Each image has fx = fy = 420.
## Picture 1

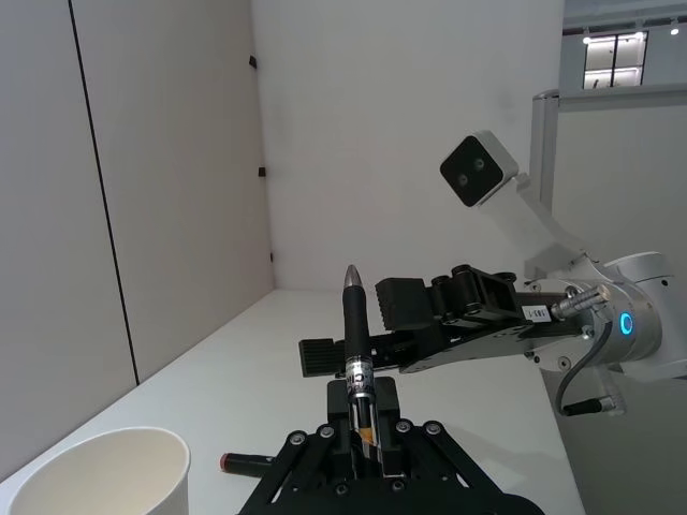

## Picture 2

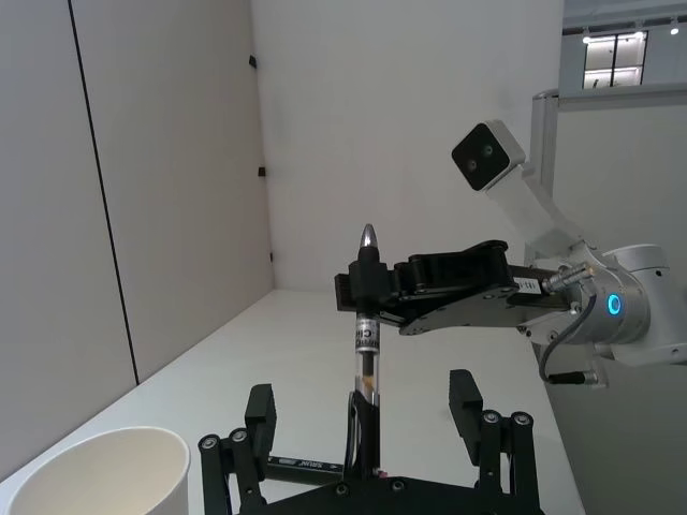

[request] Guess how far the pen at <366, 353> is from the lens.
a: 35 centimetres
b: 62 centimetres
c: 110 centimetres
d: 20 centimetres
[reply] d
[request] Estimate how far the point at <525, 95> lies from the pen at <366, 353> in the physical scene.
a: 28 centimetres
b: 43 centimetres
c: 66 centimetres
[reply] c
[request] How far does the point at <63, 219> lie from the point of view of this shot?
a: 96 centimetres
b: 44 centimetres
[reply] b
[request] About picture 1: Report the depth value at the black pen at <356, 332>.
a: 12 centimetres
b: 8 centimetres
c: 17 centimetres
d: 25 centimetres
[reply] c
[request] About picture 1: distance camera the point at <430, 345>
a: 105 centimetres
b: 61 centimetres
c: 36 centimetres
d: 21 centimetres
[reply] d
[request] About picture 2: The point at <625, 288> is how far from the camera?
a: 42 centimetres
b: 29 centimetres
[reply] b
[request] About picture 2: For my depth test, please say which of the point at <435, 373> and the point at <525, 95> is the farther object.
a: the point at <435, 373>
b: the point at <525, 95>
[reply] b
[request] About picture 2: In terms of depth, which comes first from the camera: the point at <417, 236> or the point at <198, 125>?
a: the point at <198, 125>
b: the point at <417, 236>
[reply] a
